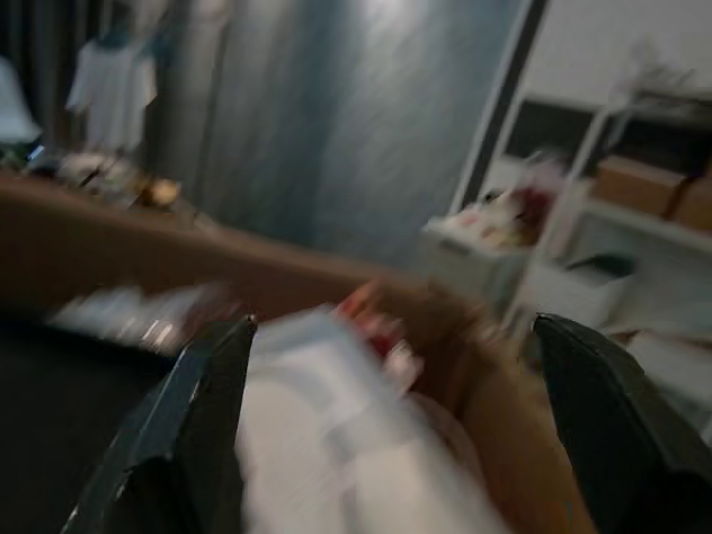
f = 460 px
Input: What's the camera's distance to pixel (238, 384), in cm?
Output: Roughly 10.0 cm from the viewpoint.
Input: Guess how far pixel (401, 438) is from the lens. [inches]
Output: That's 7.2 in.
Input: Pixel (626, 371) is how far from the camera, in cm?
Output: I'd say 7.8 cm.
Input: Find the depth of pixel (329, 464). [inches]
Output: 6.5 in from the camera.
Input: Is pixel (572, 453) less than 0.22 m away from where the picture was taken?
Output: Yes.
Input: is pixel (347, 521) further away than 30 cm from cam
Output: No.
